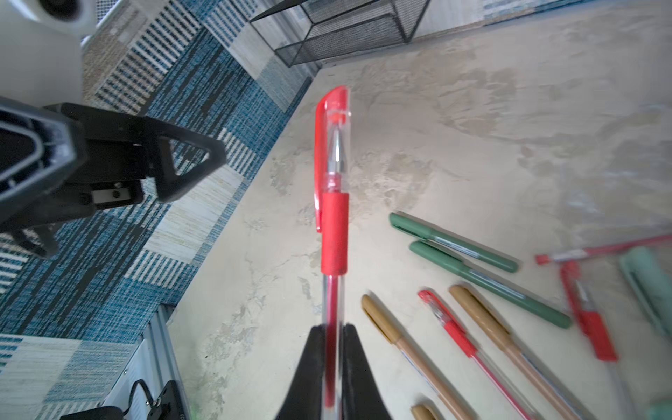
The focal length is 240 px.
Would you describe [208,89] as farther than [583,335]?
Yes

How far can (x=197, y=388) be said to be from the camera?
389 millimetres

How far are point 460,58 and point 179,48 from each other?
21.50 inches

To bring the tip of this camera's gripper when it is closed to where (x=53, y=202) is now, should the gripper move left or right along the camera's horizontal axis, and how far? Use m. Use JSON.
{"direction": "left", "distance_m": 0.163}

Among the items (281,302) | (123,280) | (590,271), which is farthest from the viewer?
(123,280)

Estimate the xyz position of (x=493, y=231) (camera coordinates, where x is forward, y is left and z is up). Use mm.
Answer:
(241, -164, -24)

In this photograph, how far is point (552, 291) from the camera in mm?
198

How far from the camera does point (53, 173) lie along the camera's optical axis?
0.307 ft

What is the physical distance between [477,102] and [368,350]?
1.062 feet

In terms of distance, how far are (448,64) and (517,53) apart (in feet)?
0.298

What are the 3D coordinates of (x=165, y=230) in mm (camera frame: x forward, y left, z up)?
(562, 396, -52)

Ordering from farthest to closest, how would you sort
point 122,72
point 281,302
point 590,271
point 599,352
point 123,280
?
point 123,280, point 122,72, point 281,302, point 590,271, point 599,352

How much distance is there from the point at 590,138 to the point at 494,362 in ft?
0.715

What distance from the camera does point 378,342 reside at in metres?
0.259

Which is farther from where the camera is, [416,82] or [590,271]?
[416,82]

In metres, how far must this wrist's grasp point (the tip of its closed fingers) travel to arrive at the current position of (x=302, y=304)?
0.263

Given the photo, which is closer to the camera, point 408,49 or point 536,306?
point 536,306

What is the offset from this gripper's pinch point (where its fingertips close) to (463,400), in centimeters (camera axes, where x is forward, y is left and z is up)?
(10.6, -11.2, -10.3)

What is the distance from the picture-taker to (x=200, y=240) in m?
0.618

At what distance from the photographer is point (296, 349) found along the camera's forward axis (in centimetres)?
31.4

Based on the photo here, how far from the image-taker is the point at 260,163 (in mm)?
674

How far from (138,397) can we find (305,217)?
477 millimetres

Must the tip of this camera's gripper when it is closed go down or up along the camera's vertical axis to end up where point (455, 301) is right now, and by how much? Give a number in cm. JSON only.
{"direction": "down", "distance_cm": 3.7}

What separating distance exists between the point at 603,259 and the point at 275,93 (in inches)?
26.97

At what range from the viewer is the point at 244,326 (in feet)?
1.278

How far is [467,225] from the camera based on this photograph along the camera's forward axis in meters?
0.258

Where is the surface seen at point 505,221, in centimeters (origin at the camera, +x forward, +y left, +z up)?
(23.9, -17.5, -1.4)
